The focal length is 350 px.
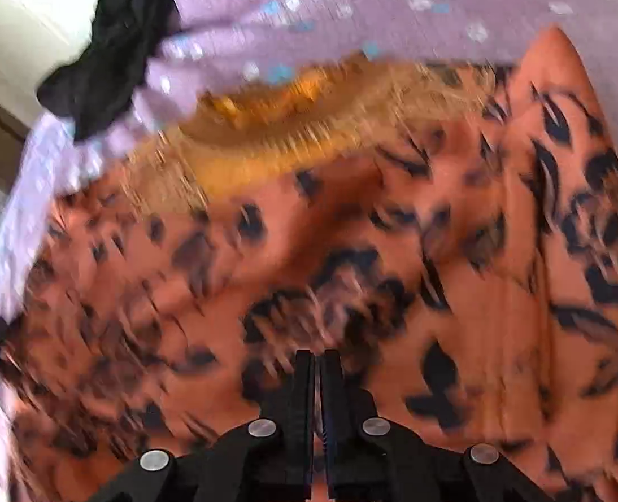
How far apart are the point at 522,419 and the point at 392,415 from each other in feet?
0.16

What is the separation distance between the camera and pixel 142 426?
0.492ft

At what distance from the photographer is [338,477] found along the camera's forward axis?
6.2cm

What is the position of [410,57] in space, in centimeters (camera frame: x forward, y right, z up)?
(22.2, 7.5, 14.4)

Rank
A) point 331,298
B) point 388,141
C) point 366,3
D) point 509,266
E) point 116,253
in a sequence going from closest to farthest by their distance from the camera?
point 509,266 < point 331,298 < point 388,141 < point 116,253 < point 366,3

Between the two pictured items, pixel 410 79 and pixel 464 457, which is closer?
pixel 464 457

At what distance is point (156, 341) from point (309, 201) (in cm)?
10.9

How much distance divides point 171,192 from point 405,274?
0.18 meters

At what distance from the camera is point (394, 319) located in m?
0.14

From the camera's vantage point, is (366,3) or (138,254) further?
(366,3)

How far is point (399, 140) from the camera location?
17.6 cm

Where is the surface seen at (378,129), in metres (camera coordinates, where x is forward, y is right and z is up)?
(0.186, 0.039, 0.069)

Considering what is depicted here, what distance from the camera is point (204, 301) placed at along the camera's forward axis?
16.6 centimetres

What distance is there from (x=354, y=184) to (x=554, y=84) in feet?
0.37

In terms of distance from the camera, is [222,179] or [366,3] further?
[366,3]

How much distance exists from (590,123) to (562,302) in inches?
2.96

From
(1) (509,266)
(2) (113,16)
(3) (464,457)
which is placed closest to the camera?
(3) (464,457)

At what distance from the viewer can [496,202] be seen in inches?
5.42

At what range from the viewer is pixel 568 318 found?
0.10 metres

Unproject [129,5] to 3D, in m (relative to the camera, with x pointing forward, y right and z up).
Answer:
(0.431, -0.309, 0.430)

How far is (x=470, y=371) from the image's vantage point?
0.11m

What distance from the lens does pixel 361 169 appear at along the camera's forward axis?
175 mm

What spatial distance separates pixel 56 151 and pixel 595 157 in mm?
682
